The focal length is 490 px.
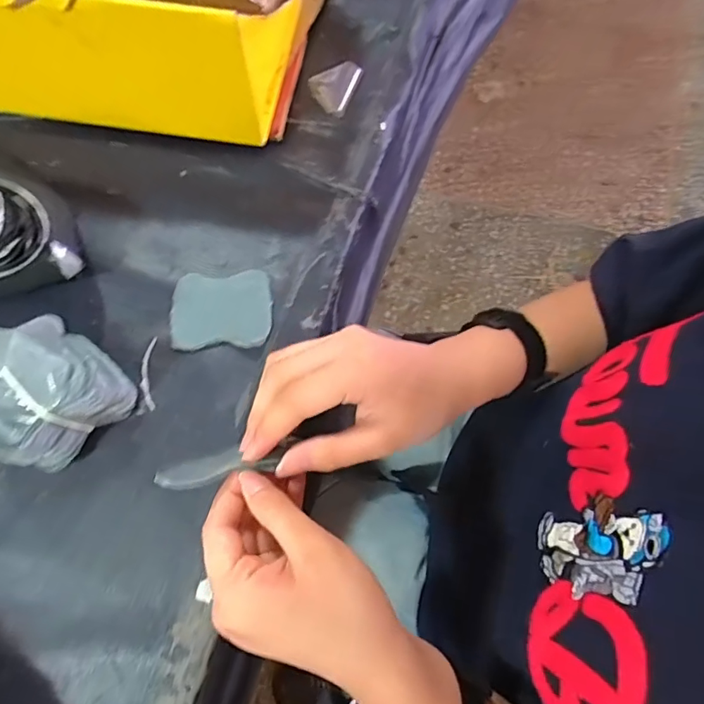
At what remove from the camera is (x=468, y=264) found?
1.230 meters

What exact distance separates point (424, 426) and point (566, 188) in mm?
1256

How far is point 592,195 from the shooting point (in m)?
1.292

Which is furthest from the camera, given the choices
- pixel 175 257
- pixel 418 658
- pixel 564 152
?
pixel 564 152

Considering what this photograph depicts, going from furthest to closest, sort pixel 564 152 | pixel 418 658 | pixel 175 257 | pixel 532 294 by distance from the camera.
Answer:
pixel 564 152, pixel 532 294, pixel 175 257, pixel 418 658

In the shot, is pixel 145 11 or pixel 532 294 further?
pixel 532 294

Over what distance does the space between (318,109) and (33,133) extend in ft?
0.845

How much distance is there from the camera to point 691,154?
1308mm

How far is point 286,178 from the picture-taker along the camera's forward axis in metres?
0.420

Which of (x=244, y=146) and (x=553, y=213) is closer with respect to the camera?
(x=244, y=146)

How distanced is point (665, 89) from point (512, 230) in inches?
25.00

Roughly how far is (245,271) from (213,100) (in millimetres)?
136

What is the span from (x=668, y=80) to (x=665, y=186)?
348mm

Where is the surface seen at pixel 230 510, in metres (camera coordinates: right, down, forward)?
(-0.061, 0.080, 0.247)

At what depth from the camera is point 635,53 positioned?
55.26 inches

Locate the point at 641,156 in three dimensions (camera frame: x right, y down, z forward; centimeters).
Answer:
(78.5, -53.1, 132.2)

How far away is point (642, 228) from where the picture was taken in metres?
1.279

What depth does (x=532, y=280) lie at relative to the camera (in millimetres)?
1217

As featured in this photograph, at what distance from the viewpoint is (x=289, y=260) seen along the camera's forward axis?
0.406m

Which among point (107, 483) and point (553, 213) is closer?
point (107, 483)

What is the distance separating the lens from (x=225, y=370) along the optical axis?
38.4 cm

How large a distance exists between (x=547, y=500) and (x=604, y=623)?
0.081 meters

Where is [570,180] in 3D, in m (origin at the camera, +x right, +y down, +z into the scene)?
(0.579, -0.455, 1.295)
